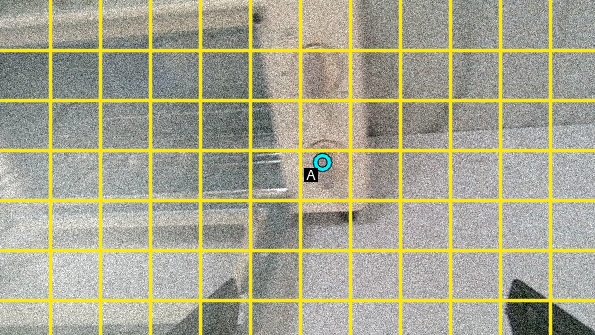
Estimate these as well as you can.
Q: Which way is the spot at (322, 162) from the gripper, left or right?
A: Left
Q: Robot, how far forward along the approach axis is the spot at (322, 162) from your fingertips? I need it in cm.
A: 21.5 centimetres
